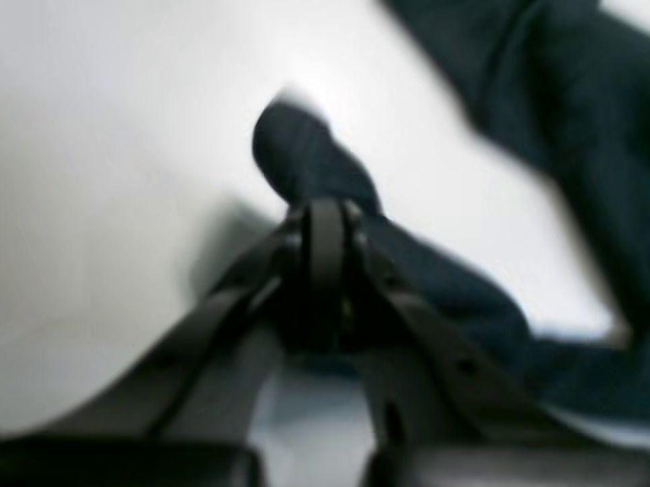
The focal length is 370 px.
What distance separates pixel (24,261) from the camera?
0.156m
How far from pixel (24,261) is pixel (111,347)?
0.053m
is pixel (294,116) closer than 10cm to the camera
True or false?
False
